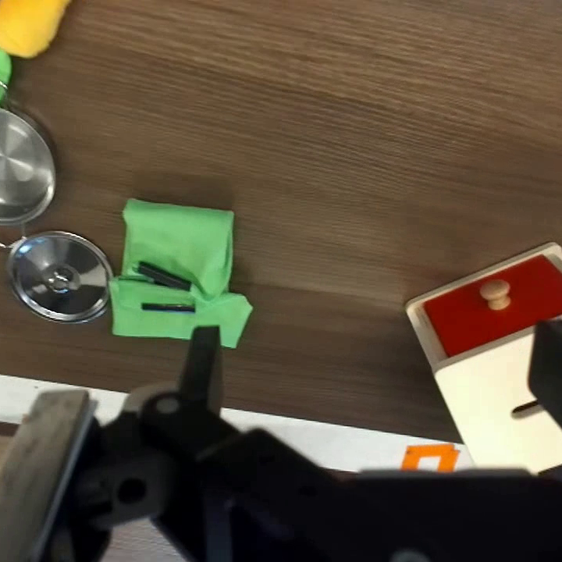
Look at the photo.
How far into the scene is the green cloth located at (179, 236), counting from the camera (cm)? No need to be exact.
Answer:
approx. 50 cm
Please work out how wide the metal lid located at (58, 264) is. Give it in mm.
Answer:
approx. 93 mm
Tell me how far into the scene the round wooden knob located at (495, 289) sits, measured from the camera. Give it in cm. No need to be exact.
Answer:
approx. 51 cm
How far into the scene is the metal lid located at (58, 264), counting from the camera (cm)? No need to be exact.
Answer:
approx. 54 cm
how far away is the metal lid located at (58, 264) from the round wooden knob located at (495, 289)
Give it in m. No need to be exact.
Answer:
approx. 0.40 m
